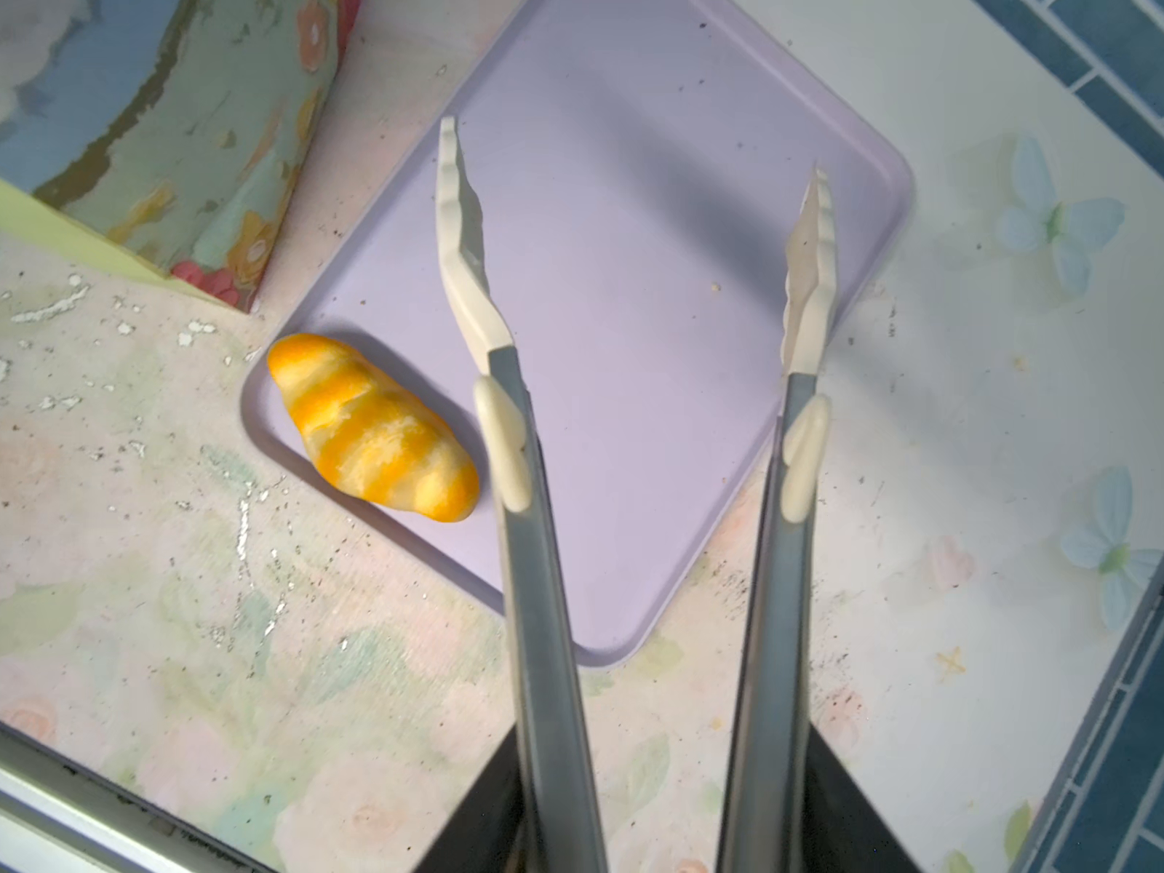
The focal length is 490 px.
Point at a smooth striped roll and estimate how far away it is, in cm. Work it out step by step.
Pixel: (382, 447)
Endpoints: (267, 357), (468, 514)
Size in pixels = √((468 - 267)² + (514 - 357)²) = 255 px
Real size ≈ 13.1 cm
Distance = focal length · real size / size in pixels = 490 · 13.1 / 255 = 25.2 cm
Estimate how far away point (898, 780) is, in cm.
34.6
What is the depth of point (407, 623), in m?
0.297
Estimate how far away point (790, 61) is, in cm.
33.5
